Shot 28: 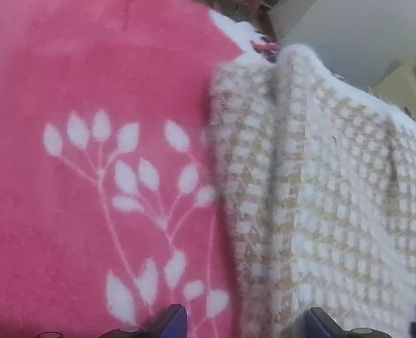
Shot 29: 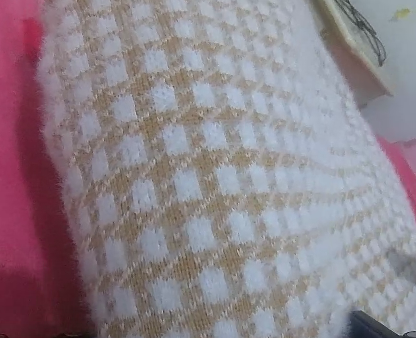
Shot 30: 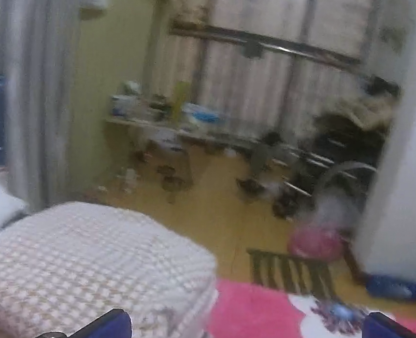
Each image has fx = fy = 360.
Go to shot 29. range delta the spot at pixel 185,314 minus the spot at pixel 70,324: -4.6 cm
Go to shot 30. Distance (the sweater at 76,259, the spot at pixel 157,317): 10.1 cm
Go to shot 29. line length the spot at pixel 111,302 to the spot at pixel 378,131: 97.6 cm
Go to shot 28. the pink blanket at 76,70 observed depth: 18.0 cm
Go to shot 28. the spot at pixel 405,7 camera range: 104.5 cm
